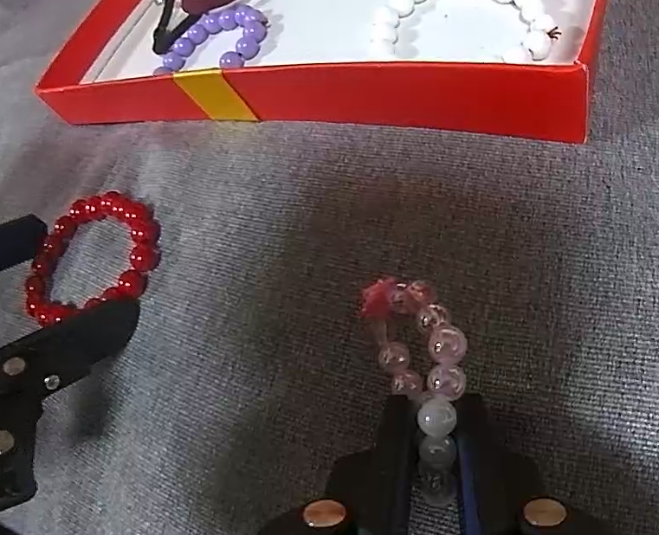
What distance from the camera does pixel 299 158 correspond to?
6.98 inches

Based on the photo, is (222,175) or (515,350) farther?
(222,175)

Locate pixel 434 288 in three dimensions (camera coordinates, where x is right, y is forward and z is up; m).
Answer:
(0.027, 0.137, -0.006)

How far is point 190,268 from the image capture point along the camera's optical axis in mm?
172

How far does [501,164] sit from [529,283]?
3.9 centimetres

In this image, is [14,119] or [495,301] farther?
[14,119]

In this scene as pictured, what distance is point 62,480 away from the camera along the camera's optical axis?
157 millimetres

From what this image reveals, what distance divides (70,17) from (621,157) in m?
0.398

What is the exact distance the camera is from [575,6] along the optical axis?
0.162 metres

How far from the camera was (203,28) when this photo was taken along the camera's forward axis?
0.766ft

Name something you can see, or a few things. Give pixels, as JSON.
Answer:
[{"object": "pale pink bead bracelet", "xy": [423, 347]}]

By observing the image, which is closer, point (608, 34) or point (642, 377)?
point (642, 377)

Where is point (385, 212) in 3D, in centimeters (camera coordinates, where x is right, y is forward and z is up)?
(1.6, 15.4, 1.6)

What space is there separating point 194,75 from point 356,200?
0.253ft

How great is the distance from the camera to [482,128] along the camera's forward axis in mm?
152

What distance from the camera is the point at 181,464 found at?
0.466ft

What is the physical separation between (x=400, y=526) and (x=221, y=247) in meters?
0.115

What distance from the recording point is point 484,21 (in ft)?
0.564
